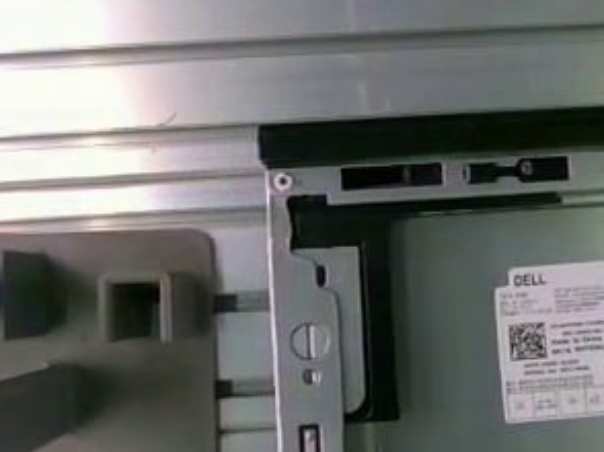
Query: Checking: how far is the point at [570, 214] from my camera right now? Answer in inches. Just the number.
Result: 8.6
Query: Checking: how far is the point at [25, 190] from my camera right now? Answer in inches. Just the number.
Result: 15.5
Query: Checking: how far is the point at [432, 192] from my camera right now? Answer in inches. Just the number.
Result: 8.3
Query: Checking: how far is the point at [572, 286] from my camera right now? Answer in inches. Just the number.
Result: 8.5
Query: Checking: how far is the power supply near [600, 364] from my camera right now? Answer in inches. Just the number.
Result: 8.5
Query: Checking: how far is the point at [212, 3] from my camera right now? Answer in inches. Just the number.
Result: 15.4
